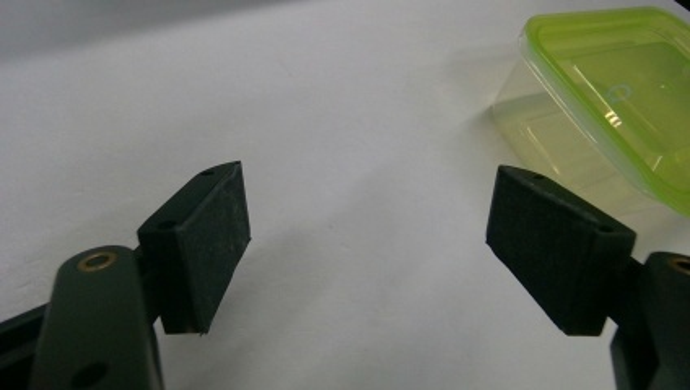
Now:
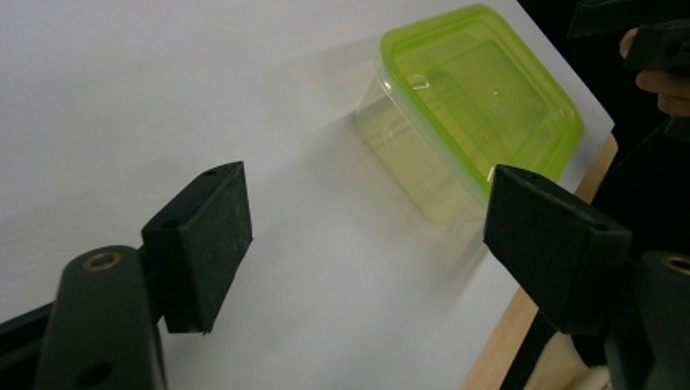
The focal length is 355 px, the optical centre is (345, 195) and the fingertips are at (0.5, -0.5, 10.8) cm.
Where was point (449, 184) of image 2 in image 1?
[606, 173]
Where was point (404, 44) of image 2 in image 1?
[553, 29]
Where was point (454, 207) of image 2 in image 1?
[613, 198]
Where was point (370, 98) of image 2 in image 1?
[508, 89]
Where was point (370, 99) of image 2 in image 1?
[509, 91]
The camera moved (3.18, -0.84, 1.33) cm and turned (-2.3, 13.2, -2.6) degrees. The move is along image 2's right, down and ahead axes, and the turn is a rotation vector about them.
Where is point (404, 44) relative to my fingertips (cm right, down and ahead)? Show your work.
Same point in image 1: (553, 29)
Lens distortion: small
With the camera's turn undone = (553, 29) rotated by (2.3, -13.2, 2.6) degrees = (464, 36)
Parallax in x = 464 - 404 = 60 px
Pixels from centre = 464 - 345 = 119 px
Depth = (focal length * move right - pixels from centre * move ahead) / parallax = (355 * 3.18 - 119 * 1.33) / 60 = (1128.9 - 158.27) / 60 = 970.63 / 60 = 16.2 cm
Right of the camera = (x - centre x) * depth / focal length = (404 - 345) * 16.2 / 355 = 2.7 cm
Down from the camera = (y - centre y) * depth / focal length = (44 - 195) * 16.2 / 355 = -6.9 cm
From the fingertips = (right, down, depth) - fingertips = (2.7, -6.9, 16.2) - (0.5, -0.5, 10.8) = (2.2, -6.4, 5.4) cm
Would the fingertips close on that exact spot? no
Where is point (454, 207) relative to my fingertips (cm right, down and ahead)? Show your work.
Same point in image 1: (613, 198)
Lens distortion: small
With the camera's turn undone = (613, 198) rotated by (2.3, -13.2, 2.6) degrees = (502, 193)
Parallax in x = 502 - 454 = 48 px
Pixels from centre = 502 - 345 = 157 px
Depth = (focal length * move right - pixels from centre * move ahead) / parallax = (355 * 3.18 - 157 * 1.33) / 48 = (1128.9 - 208.81) / 48 = 920.09 / 48 = 19.2 cm
Right of the camera = (x - centre x) * depth / focal length = (454 - 345) * 19.2 / 355 = 5.9 cm
Down from the camera = (y - centre y) * depth / focal length = (207 - 195) * 19.2 / 355 = 0.6 cm
From the fingertips = (right, down, depth) - fingertips = (5.9, 0.6, 19.2) - (0.5, -0.5, 10.8) = (5.4, 1.1, 8.4) cm
Would the fingertips close on that exact spot? no
